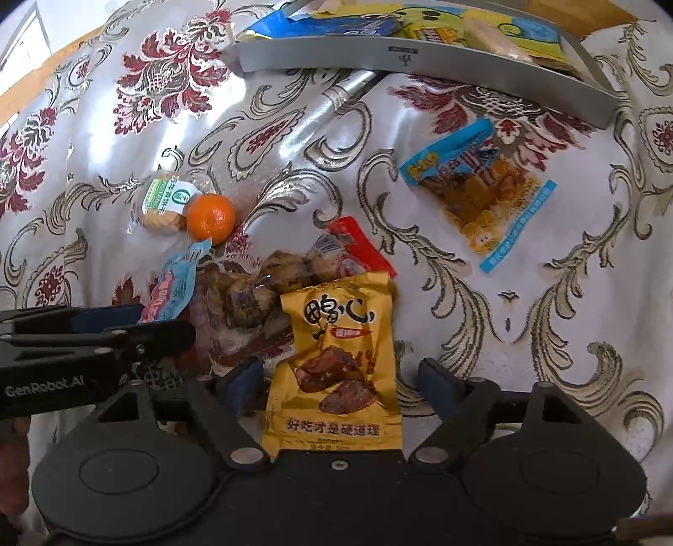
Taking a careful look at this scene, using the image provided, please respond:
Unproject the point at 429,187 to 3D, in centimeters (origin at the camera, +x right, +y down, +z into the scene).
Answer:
(5.9, -6.8, 19.6)

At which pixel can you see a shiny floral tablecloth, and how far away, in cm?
[295, 139], 20.5 cm

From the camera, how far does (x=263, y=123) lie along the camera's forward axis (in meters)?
0.252

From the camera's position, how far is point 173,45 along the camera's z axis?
250mm

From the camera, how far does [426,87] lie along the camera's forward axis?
0.206 meters

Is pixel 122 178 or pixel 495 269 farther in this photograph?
pixel 122 178

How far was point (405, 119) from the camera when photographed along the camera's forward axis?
20.2 centimetres

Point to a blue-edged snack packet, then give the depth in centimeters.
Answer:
[480,189], 17.9 centimeters

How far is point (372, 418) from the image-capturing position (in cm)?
12.1

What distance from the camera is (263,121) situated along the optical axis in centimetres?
25.5

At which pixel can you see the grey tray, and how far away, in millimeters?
[421, 63], 199 millimeters

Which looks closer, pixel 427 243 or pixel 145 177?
pixel 427 243

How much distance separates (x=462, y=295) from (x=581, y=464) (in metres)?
0.136

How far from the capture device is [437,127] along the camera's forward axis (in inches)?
7.68

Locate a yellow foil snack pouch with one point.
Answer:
[337,361]

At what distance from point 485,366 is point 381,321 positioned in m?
0.061

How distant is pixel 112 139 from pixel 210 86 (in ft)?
0.386

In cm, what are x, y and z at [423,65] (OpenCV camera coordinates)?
(6.7, -18.0, 20.0)

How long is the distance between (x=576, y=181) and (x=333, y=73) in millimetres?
228

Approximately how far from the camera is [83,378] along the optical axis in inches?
3.46
